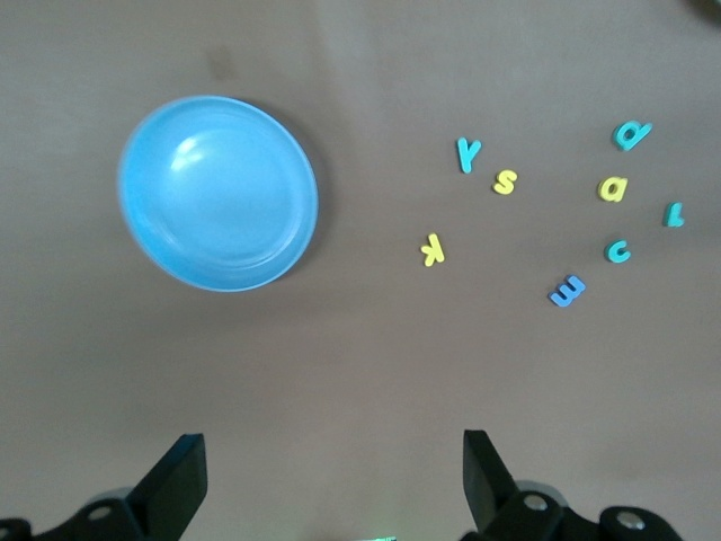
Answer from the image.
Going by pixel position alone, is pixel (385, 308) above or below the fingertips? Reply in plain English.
In the frame, pixel (385, 308) is above the fingertips.
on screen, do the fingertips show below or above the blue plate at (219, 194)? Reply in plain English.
The fingertips appear below the blue plate at (219, 194) in the image.
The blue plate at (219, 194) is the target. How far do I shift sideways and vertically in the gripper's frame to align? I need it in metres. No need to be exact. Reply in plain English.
Shift 0.14 m left and 0.12 m up.
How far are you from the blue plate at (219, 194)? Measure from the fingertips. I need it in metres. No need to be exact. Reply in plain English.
approx 0.36 m
